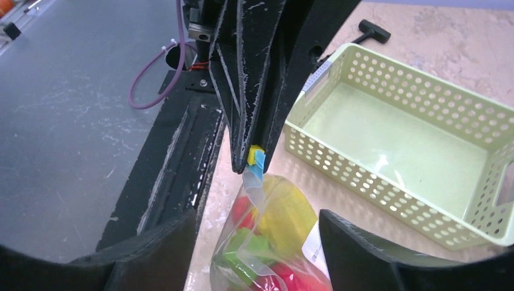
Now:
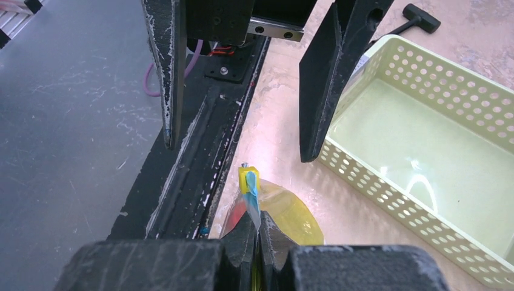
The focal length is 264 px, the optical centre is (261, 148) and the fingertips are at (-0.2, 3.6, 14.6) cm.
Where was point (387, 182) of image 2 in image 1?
[356, 164]
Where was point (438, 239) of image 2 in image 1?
[405, 212]
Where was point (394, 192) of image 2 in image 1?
[364, 172]
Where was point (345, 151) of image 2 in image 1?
[318, 141]
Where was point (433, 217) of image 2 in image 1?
[397, 190]
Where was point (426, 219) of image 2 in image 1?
[392, 194]
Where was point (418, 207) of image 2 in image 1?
[385, 183]
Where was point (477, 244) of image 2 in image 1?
[435, 207]
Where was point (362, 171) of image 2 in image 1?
[334, 157]
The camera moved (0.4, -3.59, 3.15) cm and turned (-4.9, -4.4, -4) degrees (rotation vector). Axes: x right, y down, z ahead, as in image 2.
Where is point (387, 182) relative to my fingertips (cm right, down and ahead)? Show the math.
Match in image 1: (356, 164)
Lens distortion: small
Without the rotation = (356, 164) rotated by (4.9, 4.4, 4) degrees = (379, 149)
Disparity in y = 149 − 182 = -33 px
Pixels from centre = 149 − 148 = 1 px
Depth = (focal length × move down − pixels from centre × move ahead) / disparity = (264 × (-3.59) − 1 × 3.15) / (-33) = (-947.76 − 3.15) / (-33) = -950.91 / (-33) = 28.8 cm
Right of the camera = (x − centre x) × depth / focal length = (387 − 261) × 28.8 / 264 = 13.7 cm
Down from the camera = (y − centre y) × depth / focal length = (182 − 148) × 28.8 / 264 = 3.7 cm
From the fingertips = (right, down, depth) − fingertips = (13.7, 3.7, 28.8) − (-0.2, 3.6, 14.6) = (13.9, 0.1, 14.2) cm
Between the fingers? no
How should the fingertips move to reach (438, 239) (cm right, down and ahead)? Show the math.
Match in image 1: (405, 212)
Lens distortion: small
Without the rotation = (405, 212) rotated by (4.9, 4.4, 4) degrees = (425, 202)
Disparity in y = 202 − 239 = -37 px
Pixels from centre = 202 − 148 = 54 px
Depth = (focal length × move down − pixels from centre × move ahead) / disparity = (264 × (-3.59) − 54 × 3.15) / (-37) = (-947.76 − 170.1) / (-37) = -1117.86 / (-37) = 30.2 cm
Right of the camera ≈ 20.5 cm
Down from the camera ≈ 10.6 cm
From the fingertips = (right, down, depth) − fingertips = (20.5, 10.6, 30.2) − (-0.2, 3.6, 14.6) = (20.7, 7.0, 15.6) cm
Between the fingers? no
